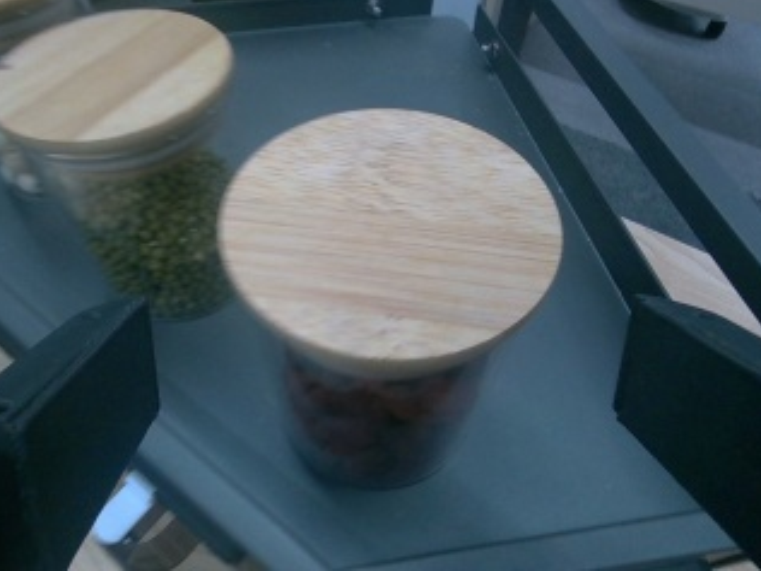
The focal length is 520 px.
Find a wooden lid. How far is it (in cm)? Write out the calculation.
Pixel: (388, 225)
Edges: (222, 243), (559, 243)
Size in the image = 559 − 222 = 337 px
True size ≈ 6.3 cm
Depth = focal length × true size ÷ size in the image = 520 × 6.3 ÷ 337 = 9.7 cm
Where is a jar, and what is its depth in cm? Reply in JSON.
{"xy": [107, 90], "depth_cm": 13.3}
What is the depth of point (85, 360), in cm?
7.2
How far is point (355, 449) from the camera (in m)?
0.126
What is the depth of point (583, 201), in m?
0.208
